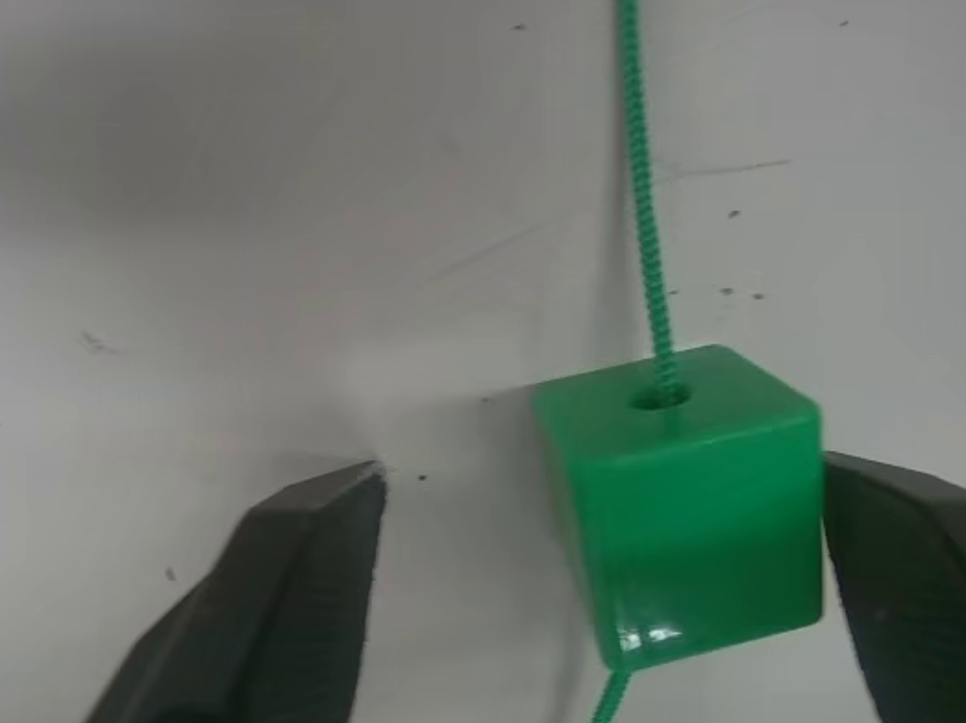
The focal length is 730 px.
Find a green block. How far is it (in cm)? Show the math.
Position in the image: (689, 502)
Endpoints: (675, 406), (733, 643)
Size in the image = sqrt((733 - 675)**2 + (643 - 406)**2) = 244 px
True size ~ 3.0 cm
Distance from the camera = focal length * true size / size in the image = 730 * 3.0 / 244 = 9.0 cm
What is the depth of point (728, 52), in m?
0.091
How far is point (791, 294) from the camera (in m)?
0.105
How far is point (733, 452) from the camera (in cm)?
8.2
